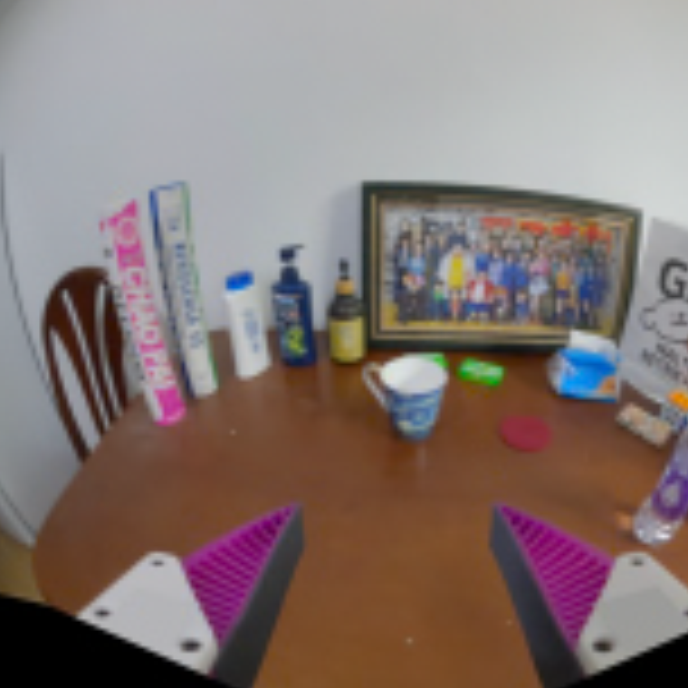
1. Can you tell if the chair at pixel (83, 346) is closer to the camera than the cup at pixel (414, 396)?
nope
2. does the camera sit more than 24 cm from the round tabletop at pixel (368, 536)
yep
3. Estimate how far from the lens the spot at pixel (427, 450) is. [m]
approximately 0.567 m
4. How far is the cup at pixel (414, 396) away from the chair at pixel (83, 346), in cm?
approximately 87.6 cm
